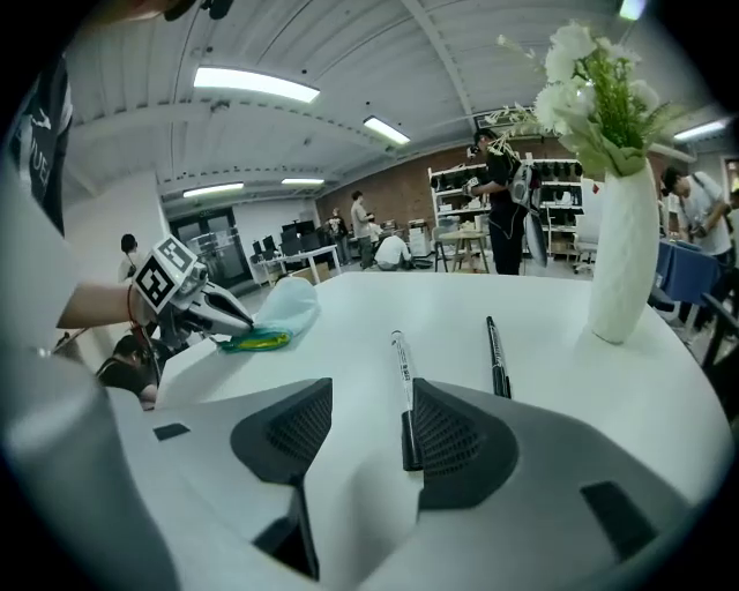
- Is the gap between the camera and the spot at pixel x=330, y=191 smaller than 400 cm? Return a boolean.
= False
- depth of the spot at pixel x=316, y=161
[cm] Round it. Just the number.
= 359
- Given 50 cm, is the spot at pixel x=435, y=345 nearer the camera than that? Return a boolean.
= True
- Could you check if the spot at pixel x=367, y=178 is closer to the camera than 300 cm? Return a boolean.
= False
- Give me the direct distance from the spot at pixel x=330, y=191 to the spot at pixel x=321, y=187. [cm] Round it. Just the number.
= 36
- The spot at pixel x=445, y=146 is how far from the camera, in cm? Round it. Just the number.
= 311
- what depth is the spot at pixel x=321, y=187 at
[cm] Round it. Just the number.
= 533
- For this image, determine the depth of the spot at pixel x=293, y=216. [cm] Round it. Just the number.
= 539
